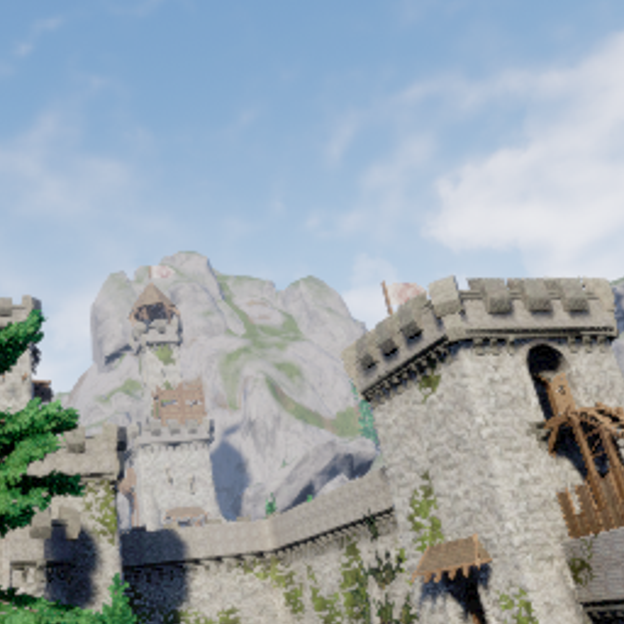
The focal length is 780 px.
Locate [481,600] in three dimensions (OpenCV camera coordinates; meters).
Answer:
(7.74, 13.66, 40.12)

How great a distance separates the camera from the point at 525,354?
140 feet

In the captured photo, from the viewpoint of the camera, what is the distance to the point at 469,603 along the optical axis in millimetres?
42729

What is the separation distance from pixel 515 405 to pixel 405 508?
935 cm

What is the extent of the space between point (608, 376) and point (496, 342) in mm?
7047

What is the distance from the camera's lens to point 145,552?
210 ft

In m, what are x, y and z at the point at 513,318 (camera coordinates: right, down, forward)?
(10.17, 0.16, 42.85)

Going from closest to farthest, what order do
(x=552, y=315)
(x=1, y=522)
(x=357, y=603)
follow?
(x=1, y=522)
(x=552, y=315)
(x=357, y=603)

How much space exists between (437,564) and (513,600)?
4.87 meters

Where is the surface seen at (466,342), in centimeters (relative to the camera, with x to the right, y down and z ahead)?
(758, 141, 4155)

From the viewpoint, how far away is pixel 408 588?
51517 mm

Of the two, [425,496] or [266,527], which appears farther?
[266,527]

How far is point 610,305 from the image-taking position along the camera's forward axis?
45700mm

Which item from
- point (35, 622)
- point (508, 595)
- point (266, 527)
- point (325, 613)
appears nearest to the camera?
point (35, 622)

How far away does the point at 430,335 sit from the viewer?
4271cm

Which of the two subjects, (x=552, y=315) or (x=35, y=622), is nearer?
(x=35, y=622)

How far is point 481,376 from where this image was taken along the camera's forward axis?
135 ft

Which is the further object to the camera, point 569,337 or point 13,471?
point 569,337

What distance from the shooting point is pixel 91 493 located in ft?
185

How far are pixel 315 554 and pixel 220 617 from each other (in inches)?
408

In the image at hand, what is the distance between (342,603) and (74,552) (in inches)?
775

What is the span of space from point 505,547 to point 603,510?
15.9 feet

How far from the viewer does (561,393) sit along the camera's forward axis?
4423 centimetres
